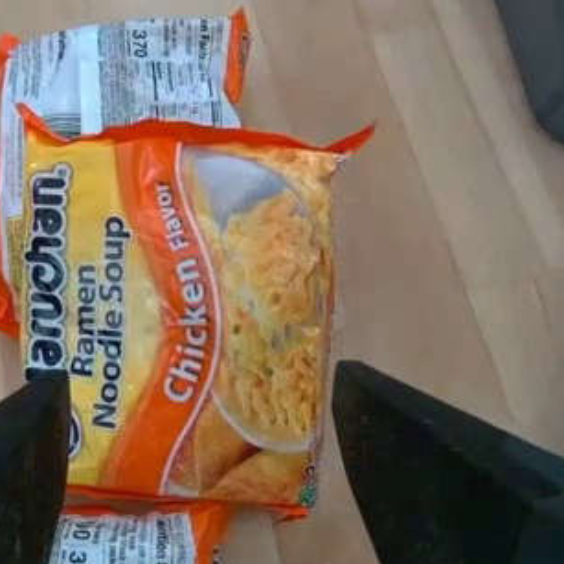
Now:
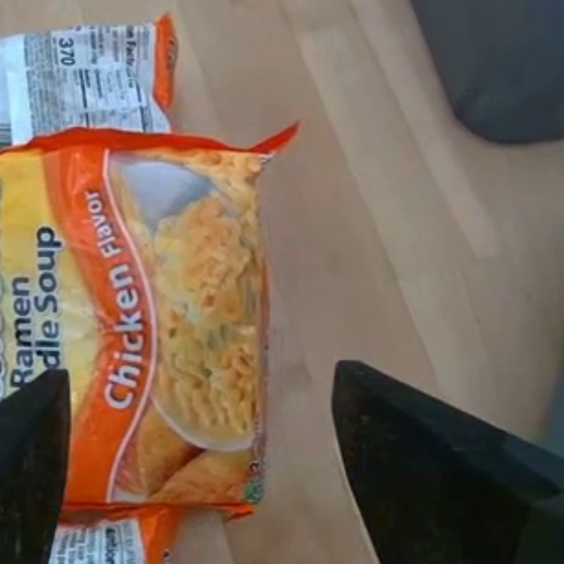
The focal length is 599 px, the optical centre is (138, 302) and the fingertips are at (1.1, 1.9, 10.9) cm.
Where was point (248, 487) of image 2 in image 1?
[303, 490]
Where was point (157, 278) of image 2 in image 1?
[223, 273]
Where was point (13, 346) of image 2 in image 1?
[75, 333]
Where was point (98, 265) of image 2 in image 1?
[165, 257]
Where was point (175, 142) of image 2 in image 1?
[248, 138]
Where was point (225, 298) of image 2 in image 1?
[292, 297]
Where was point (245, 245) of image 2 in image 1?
[315, 245]
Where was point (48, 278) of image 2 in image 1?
[115, 268]
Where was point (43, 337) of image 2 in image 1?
[105, 326]
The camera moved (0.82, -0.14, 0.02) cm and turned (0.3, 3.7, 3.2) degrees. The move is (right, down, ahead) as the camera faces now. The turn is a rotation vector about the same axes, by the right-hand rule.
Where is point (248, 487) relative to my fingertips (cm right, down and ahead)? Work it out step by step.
Match in image 1: (303, 490)
Lens distortion: small
Without the rotation = (303, 490) rotated by (-0.3, -3.7, -3.2) degrees = (272, 482)
Shift in x = 272 - 248 = 24 px
Pixels from centre = 272 - 138 = 134 px
Depth = (focal length × move right - pixels from centre × move ahead) / shift = (599 × 0.82 - 134 × 0.02) / 24 = (491.18 - 2.68) / 24 = 488.5 / 24 = 20.4 cm
Right of the camera = (x - centre x) × depth / focal length = (248 - 138) × 20.4 / 599 = 3.7 cm
Down from the camera = (y - centre y) × depth / focal length = (487 - 302) × 20.4 / 599 = 6.3 cm
Offset = (right, down, depth) - fingertips = (3.7, 6.3, 20.4) - (1.1, 1.9, 10.9) = (2.6, 4.4, 9.5) cm
If I closed now, would that point be between the fingertips? no
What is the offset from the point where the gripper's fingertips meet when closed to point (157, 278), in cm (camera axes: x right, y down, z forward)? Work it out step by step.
Match in image 1: (223, 273)
Lens distortion: small
Without the rotation = (223, 273) rotated by (-0.3, -3.7, -3.2) degrees = (182, 273)
Shift in x = 182 - 157 = 25 px
Pixels from centre = 182 - 138 = 44 px
Depth = (focal length × move right - pixels from centre × move ahead) / shift = (599 × 0.82 - 44 × 0.02) / 25 = (491.18 - 0.88) / 25 = 490.3 / 25 = 19.6 cm
Right of the camera = (x - centre x) × depth / focal length = (157 - 138) × 19.6 / 599 = 0.6 cm
Down from the camera = (y - centre y) × depth / focal length = (278 - 302) × 19.6 / 599 = -0.8 cm
Offset = (right, down, depth) - fingertips = (0.6, -0.8, 19.6) - (1.1, 1.9, 10.9) = (-0.5, -2.7, 8.7) cm
If I closed now, would that point be between the fingertips? no
